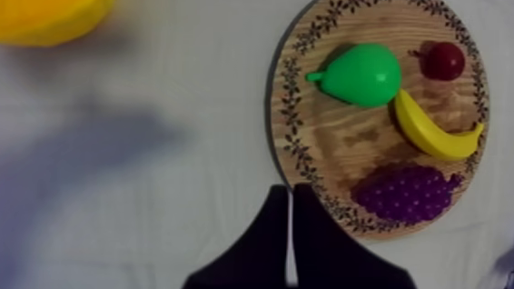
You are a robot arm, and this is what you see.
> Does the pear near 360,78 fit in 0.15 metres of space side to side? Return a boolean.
true
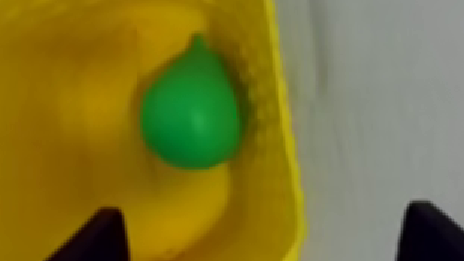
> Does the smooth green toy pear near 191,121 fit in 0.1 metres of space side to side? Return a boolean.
true
